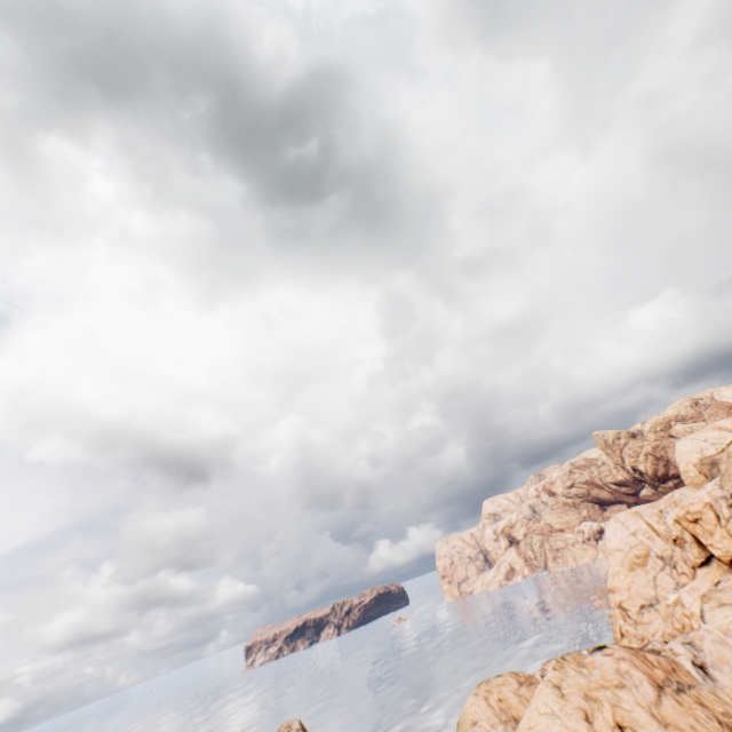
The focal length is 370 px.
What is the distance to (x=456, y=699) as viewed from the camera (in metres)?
68.6

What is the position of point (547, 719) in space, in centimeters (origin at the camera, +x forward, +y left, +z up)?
(2080, -1030, -2011)

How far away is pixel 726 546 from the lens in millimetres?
46125

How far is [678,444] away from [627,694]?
71.3 m

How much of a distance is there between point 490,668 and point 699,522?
54.4m

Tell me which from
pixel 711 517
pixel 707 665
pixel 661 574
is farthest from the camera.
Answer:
pixel 661 574

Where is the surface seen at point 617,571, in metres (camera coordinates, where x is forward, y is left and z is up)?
(70.31, -48.23, -39.44)

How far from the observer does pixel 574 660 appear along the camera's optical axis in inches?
927

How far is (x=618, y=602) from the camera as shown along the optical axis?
68.1m

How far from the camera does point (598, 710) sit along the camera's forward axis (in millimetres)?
19906

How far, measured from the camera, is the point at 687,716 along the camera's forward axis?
63.4 feet

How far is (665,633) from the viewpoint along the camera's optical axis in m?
50.4

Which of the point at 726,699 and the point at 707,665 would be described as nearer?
the point at 726,699

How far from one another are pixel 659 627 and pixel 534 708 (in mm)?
47037

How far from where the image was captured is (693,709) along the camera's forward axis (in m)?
19.7

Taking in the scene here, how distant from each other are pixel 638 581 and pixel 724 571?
2179cm

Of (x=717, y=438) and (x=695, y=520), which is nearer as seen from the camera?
(x=695, y=520)

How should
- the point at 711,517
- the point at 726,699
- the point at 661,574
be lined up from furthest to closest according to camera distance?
the point at 661,574 > the point at 711,517 > the point at 726,699

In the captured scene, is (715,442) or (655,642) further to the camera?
(715,442)

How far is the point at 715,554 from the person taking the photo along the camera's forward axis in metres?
47.4

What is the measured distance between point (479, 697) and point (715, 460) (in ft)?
171

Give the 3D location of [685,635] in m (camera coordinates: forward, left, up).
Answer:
(24.66, -21.54, -18.15)

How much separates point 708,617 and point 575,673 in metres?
14.8
